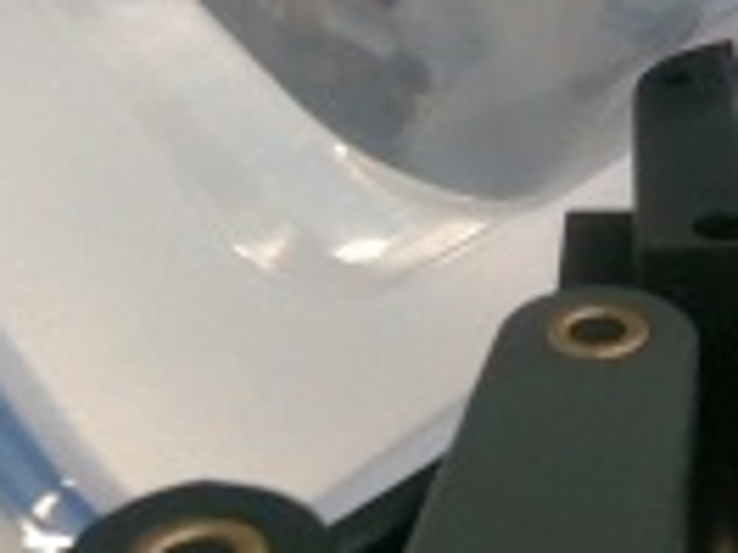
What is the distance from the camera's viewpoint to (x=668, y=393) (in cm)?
7.0

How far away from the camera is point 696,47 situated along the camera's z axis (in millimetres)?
133

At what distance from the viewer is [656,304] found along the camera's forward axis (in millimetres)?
79

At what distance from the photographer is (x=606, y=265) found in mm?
96

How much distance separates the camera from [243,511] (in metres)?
0.068

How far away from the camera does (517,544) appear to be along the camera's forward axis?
0.062m

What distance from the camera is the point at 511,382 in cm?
7.4
